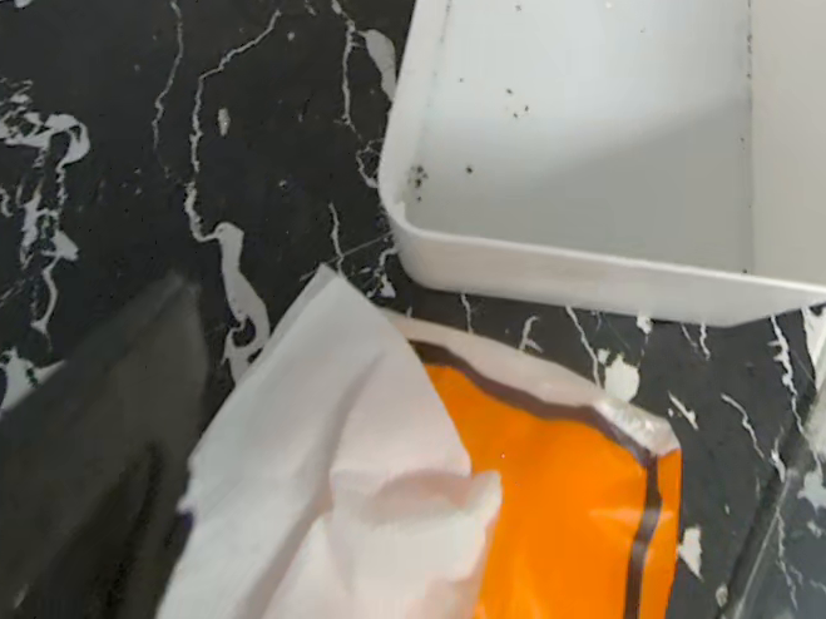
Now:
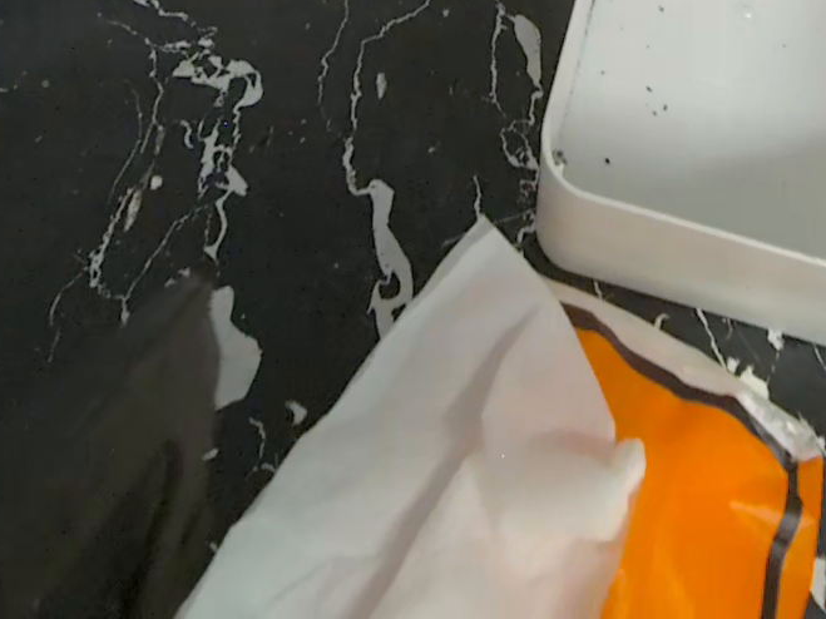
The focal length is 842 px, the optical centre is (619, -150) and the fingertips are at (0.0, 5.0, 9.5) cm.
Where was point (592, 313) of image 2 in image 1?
[444, 346]
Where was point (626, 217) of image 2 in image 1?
[478, 248]
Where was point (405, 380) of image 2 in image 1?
[248, 452]
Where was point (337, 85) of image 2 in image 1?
[175, 127]
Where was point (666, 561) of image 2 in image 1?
[525, 582]
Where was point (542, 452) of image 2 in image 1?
[394, 499]
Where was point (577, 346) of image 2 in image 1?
[427, 384]
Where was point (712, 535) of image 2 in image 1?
[572, 546]
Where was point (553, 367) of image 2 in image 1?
[402, 412]
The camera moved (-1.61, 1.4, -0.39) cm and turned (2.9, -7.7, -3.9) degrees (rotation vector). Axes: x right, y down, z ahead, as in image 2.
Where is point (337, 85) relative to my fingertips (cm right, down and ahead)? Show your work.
Match in image 1: (175, 127)
Lens distortion: small
With the camera's turn undone = (175, 127) rotated by (-2.9, 7.7, 3.9) degrees = (287, 131)
Parallax in x = 287 - 337 = -50 px
Pixels from centre = 287 - 619 = -332 px
Depth = (focal length · move right - pixels from centre · move ahead) / parallax = (842 · (-1.61) - (-332) · (-0.39)) / (-50) = (-1355.62 - 129.48) / (-50) = -1485.1 / (-50) = 29.7 cm
Right of the camera ≈ -10.0 cm
Down from the camera ≈ 7.8 cm
From the fingertips = (right, down, depth) - fingertips = (-10.0, 7.8, 29.7) - (0.0, 5.0, 9.5) = (-10.0, 2.8, 20.2) cm
Would closing now pinch that exact spot? no
